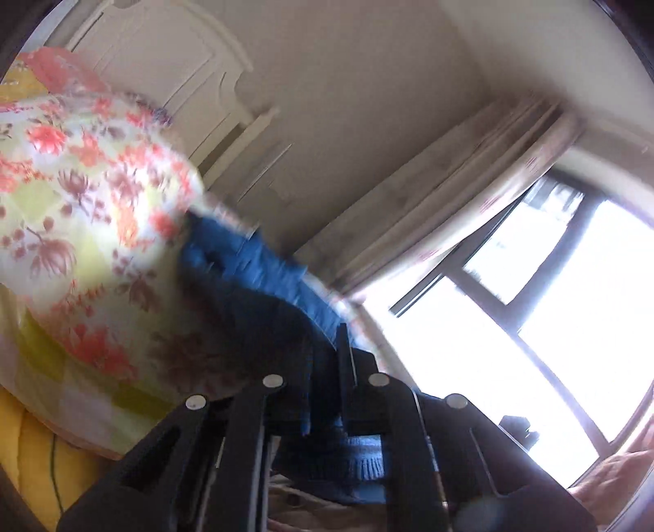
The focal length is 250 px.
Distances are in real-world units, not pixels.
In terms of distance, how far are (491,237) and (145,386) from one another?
1661mm

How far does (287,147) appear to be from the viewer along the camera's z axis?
49.40 inches

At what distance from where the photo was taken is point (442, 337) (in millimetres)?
1246

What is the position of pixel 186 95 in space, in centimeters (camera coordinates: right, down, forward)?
(-69.9, -86.4, 89.0)

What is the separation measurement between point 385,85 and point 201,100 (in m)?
1.04

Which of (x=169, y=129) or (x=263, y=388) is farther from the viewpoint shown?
(x=169, y=129)

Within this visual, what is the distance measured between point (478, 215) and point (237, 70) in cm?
133.8

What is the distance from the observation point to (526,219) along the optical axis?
1.22 meters

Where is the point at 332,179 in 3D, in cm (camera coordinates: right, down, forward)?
(3.5, -53.5, 144.5)

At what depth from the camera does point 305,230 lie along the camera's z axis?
5.157ft

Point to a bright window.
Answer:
[552, 307]

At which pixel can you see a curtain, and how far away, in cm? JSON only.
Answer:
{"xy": [450, 184], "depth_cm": 107.3}

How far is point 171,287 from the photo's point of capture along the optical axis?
0.982 ft

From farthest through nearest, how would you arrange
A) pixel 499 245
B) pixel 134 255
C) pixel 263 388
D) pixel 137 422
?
pixel 499 245 > pixel 134 255 > pixel 137 422 > pixel 263 388

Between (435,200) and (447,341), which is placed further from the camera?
(447,341)

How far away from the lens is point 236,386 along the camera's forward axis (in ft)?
0.82

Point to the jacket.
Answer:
[254, 266]

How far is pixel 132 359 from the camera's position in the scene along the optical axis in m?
0.17

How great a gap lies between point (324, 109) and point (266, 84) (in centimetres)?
35.5

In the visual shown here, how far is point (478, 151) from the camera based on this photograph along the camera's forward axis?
3.546 ft
